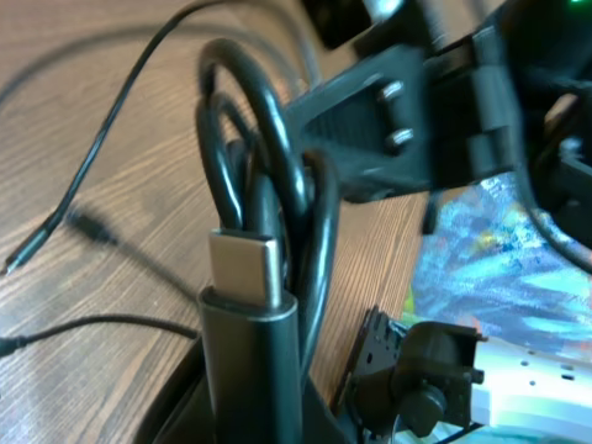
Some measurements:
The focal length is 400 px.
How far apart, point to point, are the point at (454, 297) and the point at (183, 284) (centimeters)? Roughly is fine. 81 cm
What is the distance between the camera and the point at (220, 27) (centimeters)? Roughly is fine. 77 cm
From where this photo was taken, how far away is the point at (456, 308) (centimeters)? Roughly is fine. 105 cm
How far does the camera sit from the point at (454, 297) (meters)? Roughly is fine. 1.03 m
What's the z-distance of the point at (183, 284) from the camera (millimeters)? 427 mm
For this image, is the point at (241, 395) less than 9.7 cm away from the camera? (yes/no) Yes
